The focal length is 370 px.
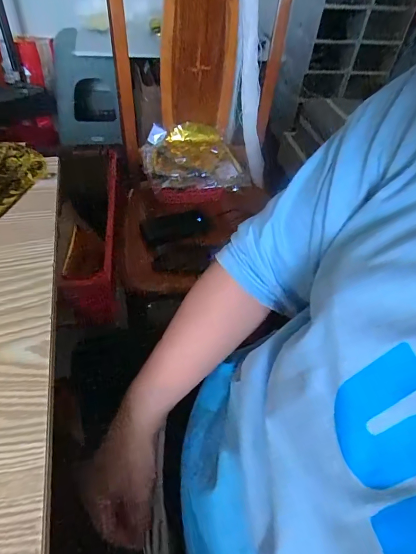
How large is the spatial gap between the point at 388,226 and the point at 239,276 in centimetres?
17.0

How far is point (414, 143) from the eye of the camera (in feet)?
0.73

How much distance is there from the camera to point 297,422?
24.7 cm

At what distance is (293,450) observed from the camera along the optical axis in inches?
9.92

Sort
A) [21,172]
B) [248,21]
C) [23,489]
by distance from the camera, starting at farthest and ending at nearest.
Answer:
[248,21] > [21,172] > [23,489]

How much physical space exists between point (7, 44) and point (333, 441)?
1925 millimetres

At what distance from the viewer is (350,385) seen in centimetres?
20.3

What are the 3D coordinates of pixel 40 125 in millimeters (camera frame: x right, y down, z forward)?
(-1086, -983, 2301)

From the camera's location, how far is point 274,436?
27.8 cm

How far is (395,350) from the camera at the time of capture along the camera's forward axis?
188 millimetres

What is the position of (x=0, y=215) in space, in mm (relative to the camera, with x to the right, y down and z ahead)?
(-221, -66, 384)

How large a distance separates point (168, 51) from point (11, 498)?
1.12 m

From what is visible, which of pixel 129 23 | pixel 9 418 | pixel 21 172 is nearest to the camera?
pixel 9 418

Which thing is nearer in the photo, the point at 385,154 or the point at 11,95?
the point at 385,154

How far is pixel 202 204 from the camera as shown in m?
0.90

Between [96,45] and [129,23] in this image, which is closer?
[96,45]

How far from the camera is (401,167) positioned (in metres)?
0.23

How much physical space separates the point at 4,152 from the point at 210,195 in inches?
20.81

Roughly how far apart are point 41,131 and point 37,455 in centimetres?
256.4

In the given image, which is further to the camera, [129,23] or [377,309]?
[129,23]

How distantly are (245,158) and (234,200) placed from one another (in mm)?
236

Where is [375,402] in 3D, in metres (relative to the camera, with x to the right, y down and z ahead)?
(0.083, 0.062, 0.193)

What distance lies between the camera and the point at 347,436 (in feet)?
0.67
